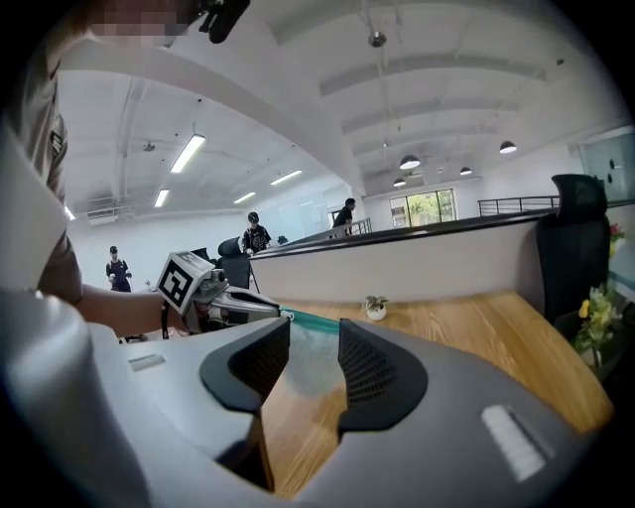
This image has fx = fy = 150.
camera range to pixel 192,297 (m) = 0.17
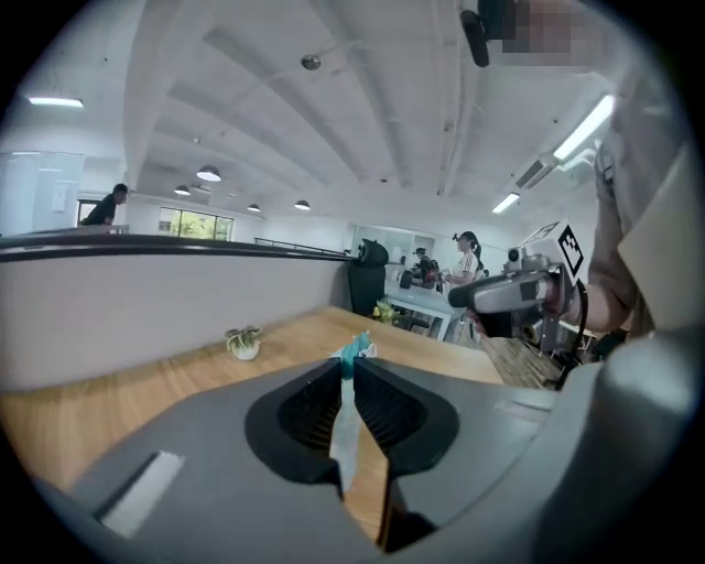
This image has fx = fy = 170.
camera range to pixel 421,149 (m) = 3.05
